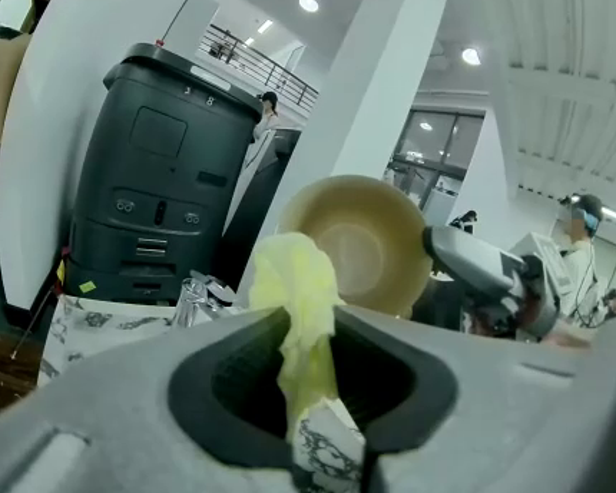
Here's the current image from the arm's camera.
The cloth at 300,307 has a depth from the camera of 108 mm.
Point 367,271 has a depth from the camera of 171 mm.
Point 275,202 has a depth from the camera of 725 mm.
